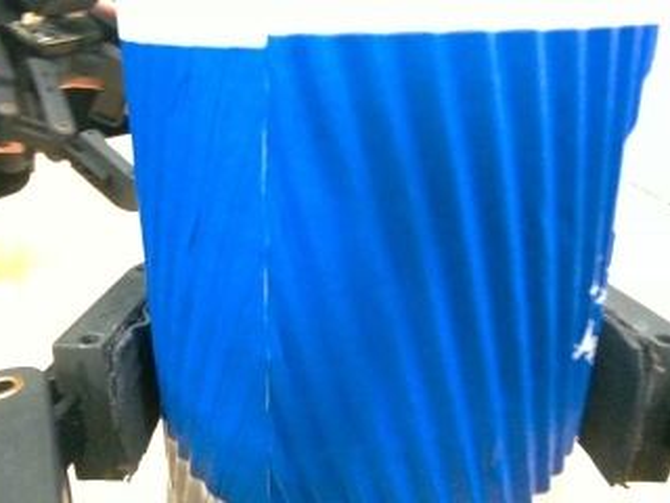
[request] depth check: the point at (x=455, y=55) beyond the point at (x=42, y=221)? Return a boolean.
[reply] False
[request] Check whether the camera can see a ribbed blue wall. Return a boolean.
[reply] True
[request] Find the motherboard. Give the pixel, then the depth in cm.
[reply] I don't see any motherboard in this image.
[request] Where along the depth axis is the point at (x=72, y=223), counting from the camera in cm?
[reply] From the viewpoint of this photo, the point at (x=72, y=223) is 37.6 centimeters away.
